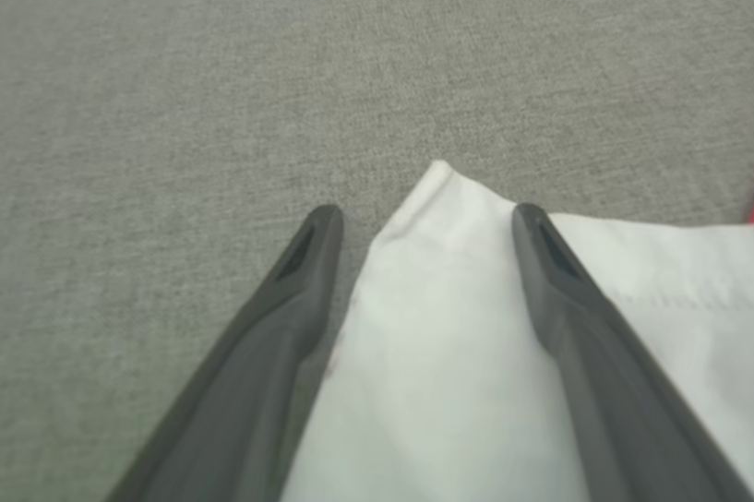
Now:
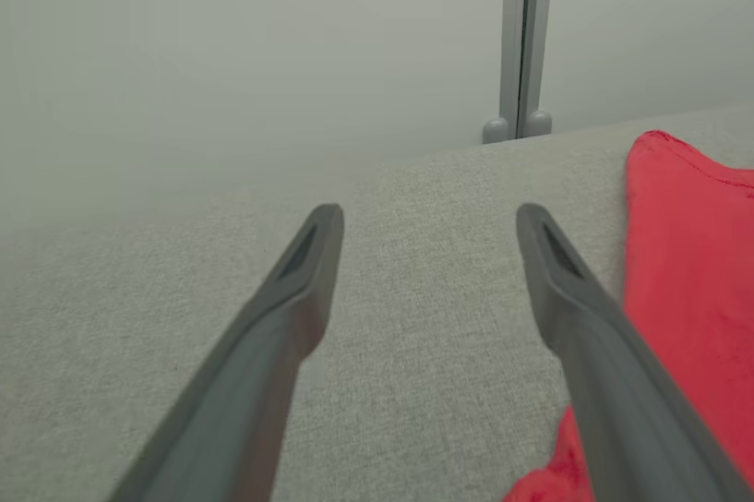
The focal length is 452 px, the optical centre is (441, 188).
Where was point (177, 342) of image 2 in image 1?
[92, 93]
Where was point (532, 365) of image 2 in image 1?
[675, 144]
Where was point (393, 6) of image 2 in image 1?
out of view
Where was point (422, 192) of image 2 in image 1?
out of view
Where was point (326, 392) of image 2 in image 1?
[323, 168]
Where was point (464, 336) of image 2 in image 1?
[554, 95]
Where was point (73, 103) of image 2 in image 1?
out of view
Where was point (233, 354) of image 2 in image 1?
on the gripper
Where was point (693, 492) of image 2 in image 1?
on the gripper
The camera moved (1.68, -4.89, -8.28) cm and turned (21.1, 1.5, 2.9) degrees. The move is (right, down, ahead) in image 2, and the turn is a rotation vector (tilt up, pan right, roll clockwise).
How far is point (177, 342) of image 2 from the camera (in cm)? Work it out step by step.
Same point in image 1: (92, 93)
Lens distortion: too large to triangulate
Depth: about 21.7 cm
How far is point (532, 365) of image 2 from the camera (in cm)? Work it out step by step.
Same point in image 1: (675, 144)
Lens distortion: small
Without the rotation = (675, 144) rotated by (-21.1, -1.5, -2.9) degrees = (668, 301)
Parallax in x = 668 - 532 = 136 px
Pixels from centre = 668 - 441 = 227 px
Depth = (focal length * move right - pixels from centre * move ahead) / parallax = (452 * 1.68 - 227 * (-8.28)) / 136 = (759.36 - (-1879.56)) / 136 = 2638.92 / 136 = 19.4 cm
